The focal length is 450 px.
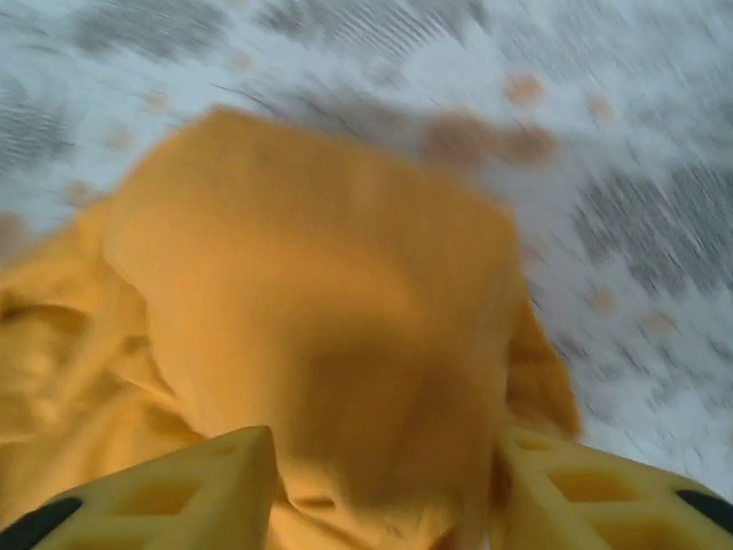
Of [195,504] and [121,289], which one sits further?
[121,289]

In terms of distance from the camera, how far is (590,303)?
0.772ft

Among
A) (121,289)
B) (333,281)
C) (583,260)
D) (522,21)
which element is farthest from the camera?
(522,21)

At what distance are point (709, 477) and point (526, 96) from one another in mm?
223

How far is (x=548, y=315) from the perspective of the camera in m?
0.236

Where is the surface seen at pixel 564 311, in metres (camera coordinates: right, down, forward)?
(0.103, 0.019, 0.236)

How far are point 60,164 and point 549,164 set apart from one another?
0.308 meters

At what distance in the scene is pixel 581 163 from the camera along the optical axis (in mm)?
256

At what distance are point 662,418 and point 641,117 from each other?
0.554ft

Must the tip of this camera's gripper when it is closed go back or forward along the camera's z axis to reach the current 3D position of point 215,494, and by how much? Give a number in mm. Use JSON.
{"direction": "back", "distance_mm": 28}

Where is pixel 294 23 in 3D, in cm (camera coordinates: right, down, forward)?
(-5.1, -17.0, 30.0)

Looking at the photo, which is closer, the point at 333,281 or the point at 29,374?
the point at 333,281

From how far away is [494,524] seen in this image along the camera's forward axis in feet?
0.274

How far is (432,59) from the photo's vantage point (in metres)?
0.283

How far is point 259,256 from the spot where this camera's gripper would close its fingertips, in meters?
0.070

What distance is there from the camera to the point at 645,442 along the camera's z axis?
0.216 meters

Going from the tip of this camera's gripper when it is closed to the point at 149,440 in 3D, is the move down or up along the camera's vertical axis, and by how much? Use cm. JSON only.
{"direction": "down", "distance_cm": 3.5}

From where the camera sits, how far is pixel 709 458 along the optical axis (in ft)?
0.695

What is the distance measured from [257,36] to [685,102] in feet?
0.890

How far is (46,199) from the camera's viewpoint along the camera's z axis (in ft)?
0.928

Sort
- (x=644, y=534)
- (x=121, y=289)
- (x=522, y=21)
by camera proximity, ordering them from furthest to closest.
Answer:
(x=522, y=21), (x=121, y=289), (x=644, y=534)

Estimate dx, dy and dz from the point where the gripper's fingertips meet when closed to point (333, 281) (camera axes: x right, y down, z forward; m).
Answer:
(-0.012, -0.034, 0.040)

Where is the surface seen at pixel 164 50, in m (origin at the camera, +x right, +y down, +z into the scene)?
(-0.141, -0.154, 0.305)

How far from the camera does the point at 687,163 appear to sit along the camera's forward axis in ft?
0.819

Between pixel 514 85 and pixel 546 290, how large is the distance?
129 mm

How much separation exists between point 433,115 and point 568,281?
0.414 feet

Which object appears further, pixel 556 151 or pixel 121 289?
pixel 556 151
